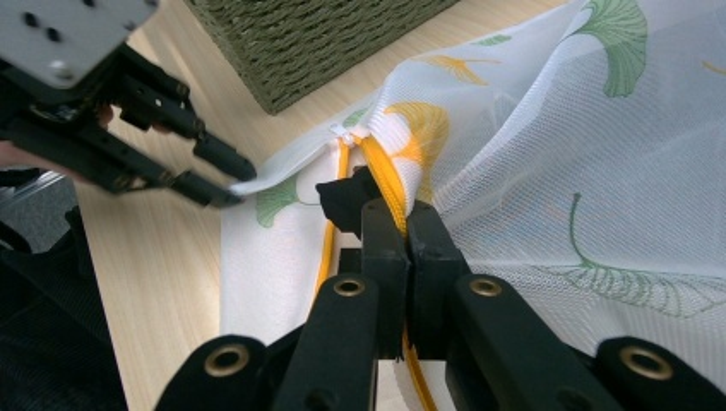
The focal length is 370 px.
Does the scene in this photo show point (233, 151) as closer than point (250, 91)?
Yes

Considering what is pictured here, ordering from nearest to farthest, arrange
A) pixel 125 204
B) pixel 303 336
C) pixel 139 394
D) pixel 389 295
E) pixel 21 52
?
pixel 303 336, pixel 389 295, pixel 21 52, pixel 139 394, pixel 125 204

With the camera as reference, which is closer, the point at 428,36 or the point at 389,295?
the point at 389,295

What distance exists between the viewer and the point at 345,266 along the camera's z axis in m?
0.094

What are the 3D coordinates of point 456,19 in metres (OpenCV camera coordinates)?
(0.083, -0.163, 0.326)

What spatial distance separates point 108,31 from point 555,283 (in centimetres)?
24.5

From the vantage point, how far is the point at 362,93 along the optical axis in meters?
0.302

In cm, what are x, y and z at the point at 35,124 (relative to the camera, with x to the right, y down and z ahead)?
(-15.2, -3.8, 17.2)

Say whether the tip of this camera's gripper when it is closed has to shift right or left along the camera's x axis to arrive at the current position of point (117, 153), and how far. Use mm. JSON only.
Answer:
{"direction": "left", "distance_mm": 134}

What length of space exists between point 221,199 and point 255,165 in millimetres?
59

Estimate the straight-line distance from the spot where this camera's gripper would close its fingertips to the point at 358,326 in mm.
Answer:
53

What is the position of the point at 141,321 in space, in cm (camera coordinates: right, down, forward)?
(-14.3, 7.5, 23.9)

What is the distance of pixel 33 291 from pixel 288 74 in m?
0.261

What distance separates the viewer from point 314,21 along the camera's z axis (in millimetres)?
266

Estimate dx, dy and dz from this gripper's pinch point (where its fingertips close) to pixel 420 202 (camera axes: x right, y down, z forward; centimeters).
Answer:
(0.9, -0.7, 0.5)

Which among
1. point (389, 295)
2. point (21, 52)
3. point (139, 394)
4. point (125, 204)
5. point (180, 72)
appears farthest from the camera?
point (180, 72)

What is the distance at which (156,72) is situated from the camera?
21.8cm

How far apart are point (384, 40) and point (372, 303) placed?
295 mm

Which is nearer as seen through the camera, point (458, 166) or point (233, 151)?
point (458, 166)

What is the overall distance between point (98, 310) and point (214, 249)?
0.118 meters

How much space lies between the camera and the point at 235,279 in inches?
9.40

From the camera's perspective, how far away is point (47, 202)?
117.5cm

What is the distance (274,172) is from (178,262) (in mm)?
91

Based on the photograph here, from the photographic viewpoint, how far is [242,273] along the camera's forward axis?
240mm

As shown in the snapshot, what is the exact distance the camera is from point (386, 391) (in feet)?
0.631

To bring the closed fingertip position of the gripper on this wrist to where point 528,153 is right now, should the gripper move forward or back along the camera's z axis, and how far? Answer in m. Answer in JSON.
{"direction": "forward", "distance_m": 0.073}

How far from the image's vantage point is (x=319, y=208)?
9.88 inches
